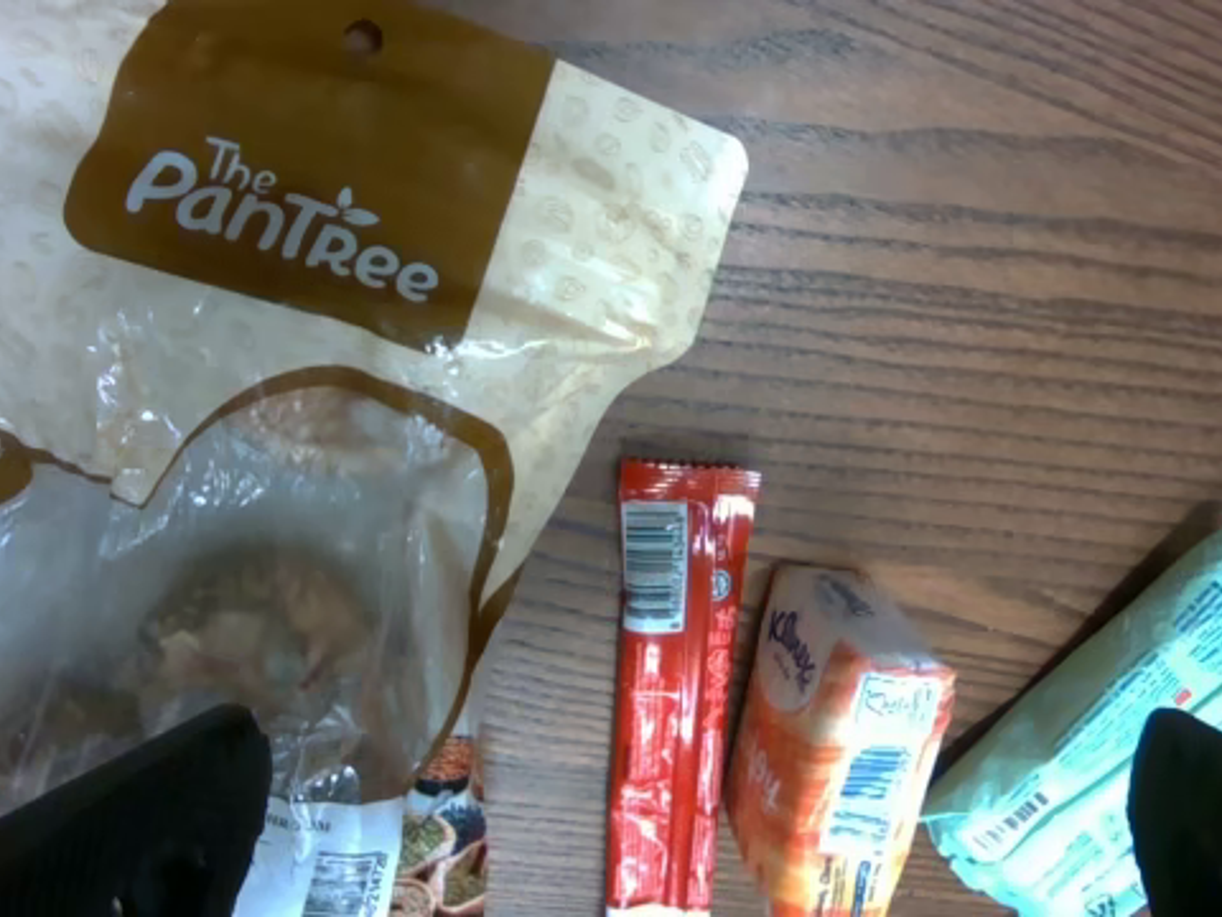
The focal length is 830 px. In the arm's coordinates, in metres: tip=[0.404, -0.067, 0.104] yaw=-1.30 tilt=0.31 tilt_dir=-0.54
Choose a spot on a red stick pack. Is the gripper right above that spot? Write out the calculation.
Red stick pack: at (683, 500)
Going straight down, the gripper lands at: (580, 492)
Gap right in the image ~ 0.023 m
Gap up in the image ~ -0.001 m
Image right, in the arm's axes = (cos(yaw), sin(yaw)) = (cos(-1.30), sin(-1.30)) = (0.267, -0.964)
Image up, in the arm's axes = (-sin(yaw), cos(yaw)) = (0.964, 0.267)
Move = gap right * image right + gap up * image up = 0.023 * (0.267, -0.964) + (-0.001) * (0.964, 0.267) = (0.005, -0.022) m
Goal = tip + move = (0.404, -0.067) + (0.005, -0.022) = (0.409, -0.089) m
Length of the move = sqrt(0.005**2 + (-0.022)**2) = 0.023 m
Lined up (within 0.02 m)? 0.023 >= 0.02, so no
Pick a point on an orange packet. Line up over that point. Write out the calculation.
Orange packet: at (849, 701)
Going straight down, the gripper lands at: (580, 492)
Gap right in the image ~ 0.049 m
Gap up in the image ~ -0.033 m
Image right, in the arm's axes = (cos(yaw), sin(yaw)) = (cos(-1.30), sin(-1.30)) = (0.267, -0.964)
Image up, in the arm's axes = (-sin(yaw), cos(yaw)) = (0.964, 0.267)
Move = gap right * image right + gap up * image up = 0.049 * (0.267, -0.964) + (-0.033) * (0.964, 0.267) = (-0.019, -0.056) m
Goal = tip + move = (0.404, -0.067) + (-0.019, -0.056) = (0.385, -0.123) m
Length of the move = sqrt((-0.019)**2 + (-0.056)**2) = 0.059 m
Lined up already (within 0.02 m)? 0.059 >= 0.02, so no
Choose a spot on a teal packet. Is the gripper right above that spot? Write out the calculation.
Teal packet: at (1215, 648)
Going straight down, the gripper lands at: (580, 492)
Gap right in the image ~ 0.169 m
Gap up in the image ~ -0.047 m
Image right, in the arm's axes = (cos(yaw), sin(yaw)) = (cos(-1.30), sin(-1.30)) = (0.267, -0.964)
Image up, in the arm's axes = (-sin(yaw), cos(yaw)) = (0.964, 0.267)
Move = gap right * image right + gap up * image up = 0.169 * (0.267, -0.964) + (-0.047) * (0.964, 0.267) = (0.000, -0.175) m
Goal = tip + move = (0.404, -0.067) + (0.000, -0.175) = (0.404, -0.242) m
Length of the move = sqrt(0.000**2 + (-0.175)**2) = 0.175 m
Lined up (within 0.02 m)? 0.175 >= 0.02, so no
